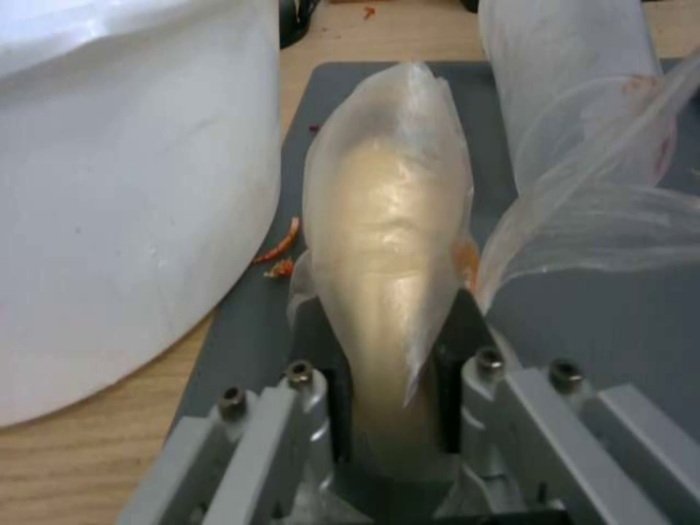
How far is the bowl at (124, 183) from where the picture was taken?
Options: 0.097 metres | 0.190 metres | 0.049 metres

0.097 metres

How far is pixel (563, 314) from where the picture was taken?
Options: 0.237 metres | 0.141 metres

0.141 metres

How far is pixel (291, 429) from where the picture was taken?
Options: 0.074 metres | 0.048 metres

0.074 metres

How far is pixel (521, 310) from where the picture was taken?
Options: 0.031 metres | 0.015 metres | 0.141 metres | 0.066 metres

0.141 metres

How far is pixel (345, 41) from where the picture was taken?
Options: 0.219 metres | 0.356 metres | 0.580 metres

0.356 metres

